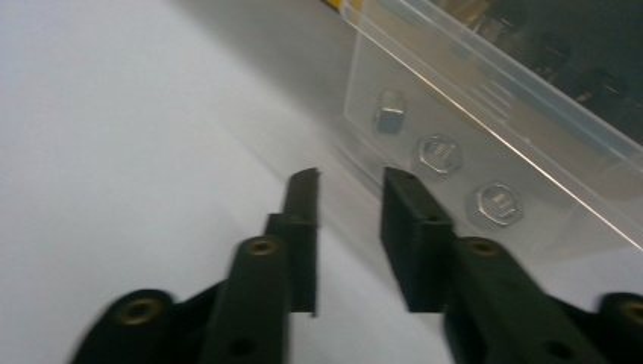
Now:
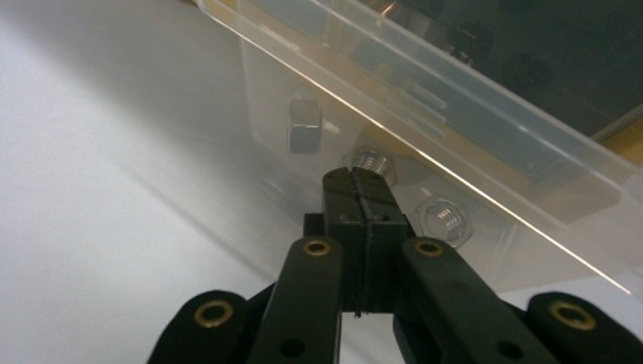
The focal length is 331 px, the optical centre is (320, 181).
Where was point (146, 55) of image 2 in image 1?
[278, 34]
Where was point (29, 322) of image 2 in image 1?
[204, 216]
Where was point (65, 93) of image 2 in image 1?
[220, 59]
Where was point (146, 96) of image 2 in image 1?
[278, 66]
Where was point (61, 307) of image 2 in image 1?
[224, 209]
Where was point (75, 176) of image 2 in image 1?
[229, 121]
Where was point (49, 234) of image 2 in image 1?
[213, 159]
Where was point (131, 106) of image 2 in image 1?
[267, 73]
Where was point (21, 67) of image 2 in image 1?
[190, 38]
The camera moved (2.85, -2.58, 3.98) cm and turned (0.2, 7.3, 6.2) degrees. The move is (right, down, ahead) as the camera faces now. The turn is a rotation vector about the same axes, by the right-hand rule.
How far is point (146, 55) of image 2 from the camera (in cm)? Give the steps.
Same point in image 1: (278, 34)
Lens distortion: small
With the camera's turn undone = (278, 34) rotated by (-0.2, -7.3, -6.2) degrees = (218, 39)
Shift in x = 218 - 146 = 72 px
Pixels from centre = 218 - 320 = -102 px
Depth = (focal length * move right - pixels from centre * move ahead) / shift = (331 * 2.85 - (-102) * 3.98) / 72 = (943.35 - (-405.96)) / 72 = 1349.31 / 72 = 18.7 cm
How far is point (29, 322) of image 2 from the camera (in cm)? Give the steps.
Same point in image 1: (204, 216)
Lens distortion: small
With the camera's turn undone = (204, 216) rotated by (-0.2, -7.3, -6.2) degrees = (159, 234)
Shift in x = 159 - 29 = 130 px
Pixels from centre = 159 - 320 = -161 px
Depth = (focal length * move right - pixels from centre * move ahead) / shift = (331 * 2.85 - (-161) * 3.98) / 130 = (943.35 - (-640.78)) / 130 = 1584.13 / 130 = 12.2 cm
